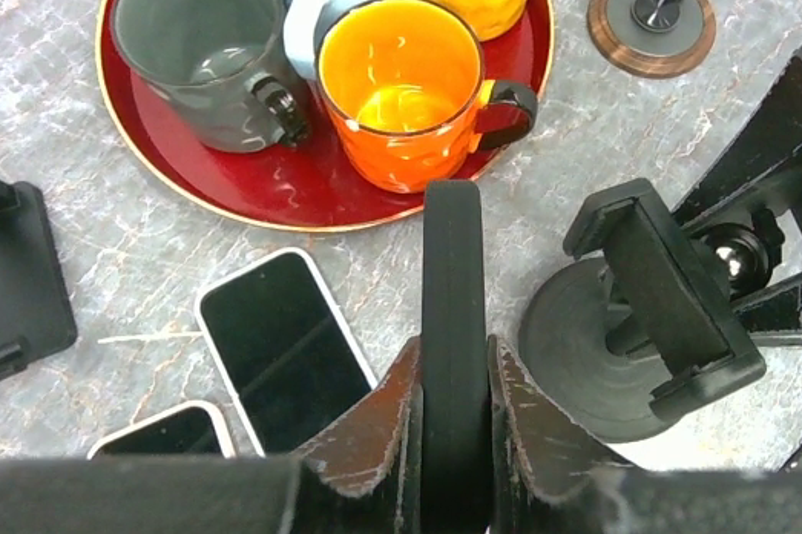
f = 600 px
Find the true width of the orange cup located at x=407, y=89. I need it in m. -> 0.089 meters
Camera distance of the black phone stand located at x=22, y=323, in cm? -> 35.4 centimeters
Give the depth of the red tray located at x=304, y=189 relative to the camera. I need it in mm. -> 386 millimeters
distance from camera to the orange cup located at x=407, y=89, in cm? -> 39.5 centimeters
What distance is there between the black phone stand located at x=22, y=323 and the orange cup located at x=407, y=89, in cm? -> 27.4 centimeters
